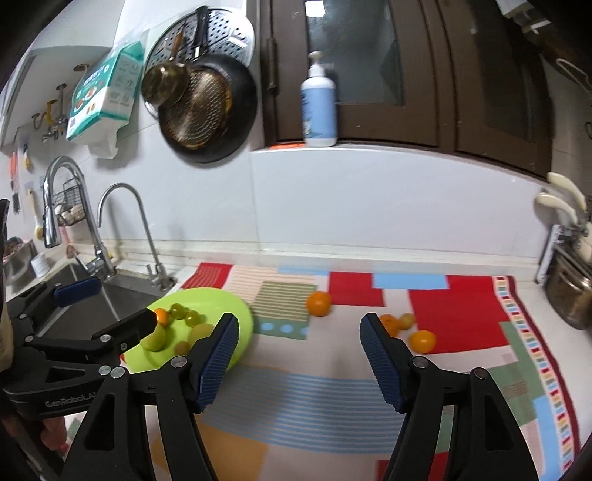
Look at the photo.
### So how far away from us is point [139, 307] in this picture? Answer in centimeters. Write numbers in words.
forty-one centimetres

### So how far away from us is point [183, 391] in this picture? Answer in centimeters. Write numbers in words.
six centimetres

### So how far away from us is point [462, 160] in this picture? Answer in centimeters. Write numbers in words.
thirty-three centimetres

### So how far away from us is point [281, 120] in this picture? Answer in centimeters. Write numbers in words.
forty-one centimetres

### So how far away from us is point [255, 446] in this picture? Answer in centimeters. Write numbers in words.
seventeen centimetres

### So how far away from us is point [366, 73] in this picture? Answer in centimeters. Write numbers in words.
thirty-four centimetres

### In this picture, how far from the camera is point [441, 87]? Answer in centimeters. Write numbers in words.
thirty centimetres

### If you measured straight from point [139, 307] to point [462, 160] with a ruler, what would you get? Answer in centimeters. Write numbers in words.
seventy-four centimetres

